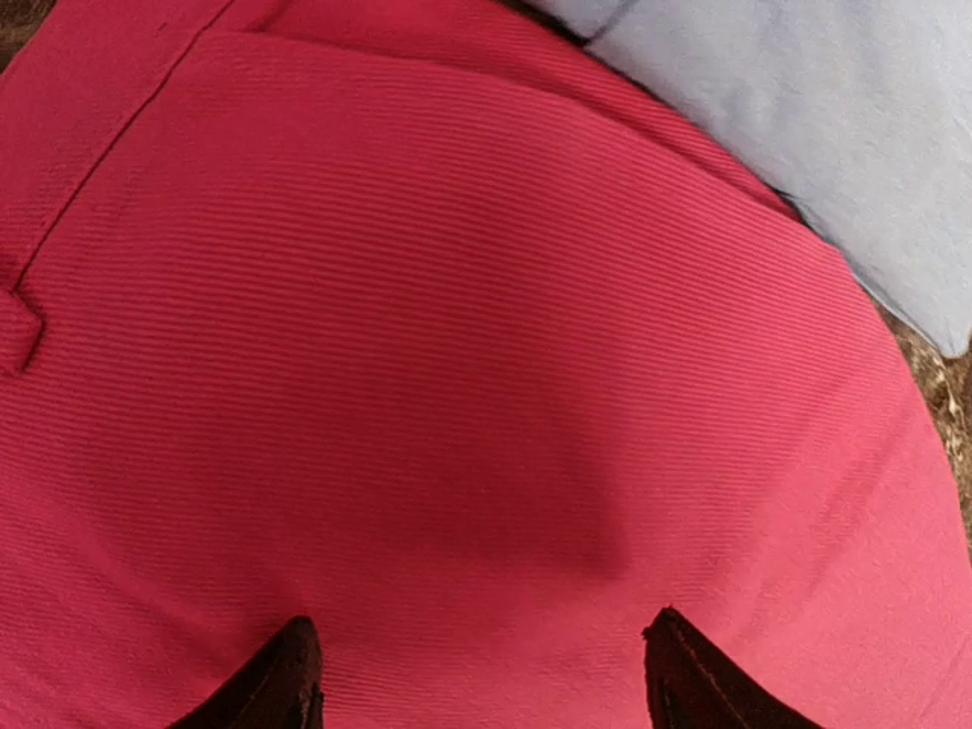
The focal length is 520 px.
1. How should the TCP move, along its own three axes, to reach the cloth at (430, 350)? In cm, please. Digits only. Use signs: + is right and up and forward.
[-1.0, 5.0, 2.7]
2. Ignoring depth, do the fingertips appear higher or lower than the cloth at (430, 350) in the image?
lower
